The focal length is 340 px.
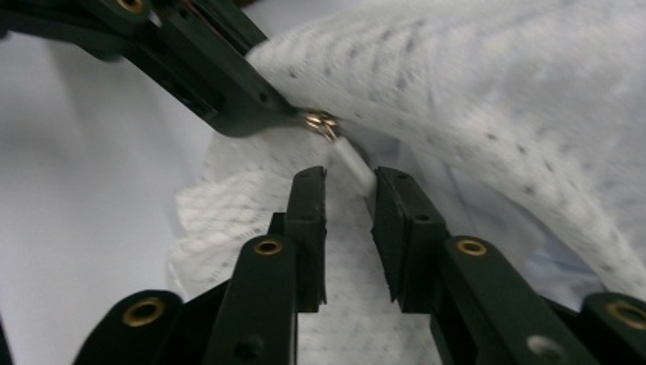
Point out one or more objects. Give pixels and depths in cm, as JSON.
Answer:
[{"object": "bag", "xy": [350, 164], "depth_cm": 10.9}]

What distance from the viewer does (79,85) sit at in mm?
179

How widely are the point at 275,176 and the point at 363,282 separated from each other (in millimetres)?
54

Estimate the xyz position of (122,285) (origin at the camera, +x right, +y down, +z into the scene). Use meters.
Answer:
(-0.088, 0.046, 0.147)

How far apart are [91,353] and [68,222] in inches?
5.47

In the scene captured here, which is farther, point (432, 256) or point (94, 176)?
point (94, 176)

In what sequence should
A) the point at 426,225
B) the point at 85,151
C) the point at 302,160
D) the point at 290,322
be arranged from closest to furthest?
1. the point at 290,322
2. the point at 426,225
3. the point at 302,160
4. the point at 85,151

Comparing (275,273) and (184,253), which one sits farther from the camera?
(184,253)

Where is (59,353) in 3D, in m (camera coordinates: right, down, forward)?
(-0.110, 0.071, 0.138)

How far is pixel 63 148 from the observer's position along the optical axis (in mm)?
168

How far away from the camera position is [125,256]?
0.494ft

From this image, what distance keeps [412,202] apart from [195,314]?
0.054 m

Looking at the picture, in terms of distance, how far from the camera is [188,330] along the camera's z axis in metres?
0.058

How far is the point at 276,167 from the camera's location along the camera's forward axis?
0.134 metres

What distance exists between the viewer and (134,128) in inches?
6.73

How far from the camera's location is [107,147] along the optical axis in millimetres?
168

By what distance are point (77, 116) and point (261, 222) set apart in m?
0.121

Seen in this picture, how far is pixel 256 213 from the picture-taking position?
0.450 feet
